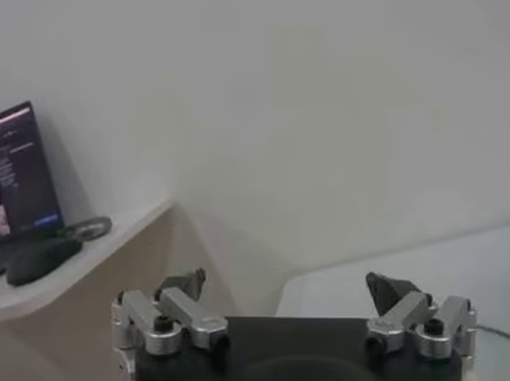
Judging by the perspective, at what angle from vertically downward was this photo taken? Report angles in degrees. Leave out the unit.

78

